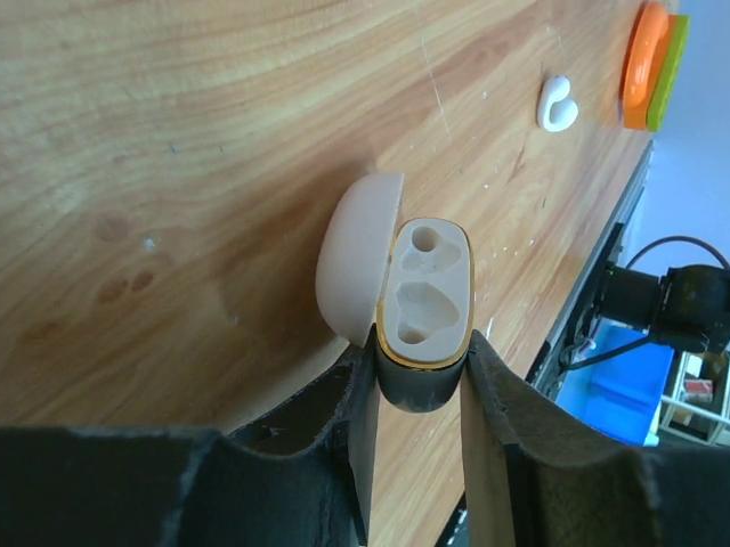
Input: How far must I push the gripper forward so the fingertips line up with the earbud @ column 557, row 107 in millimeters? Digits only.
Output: 144
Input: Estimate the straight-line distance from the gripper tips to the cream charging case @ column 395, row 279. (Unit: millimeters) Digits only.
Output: 39
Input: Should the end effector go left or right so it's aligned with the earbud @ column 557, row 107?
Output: right
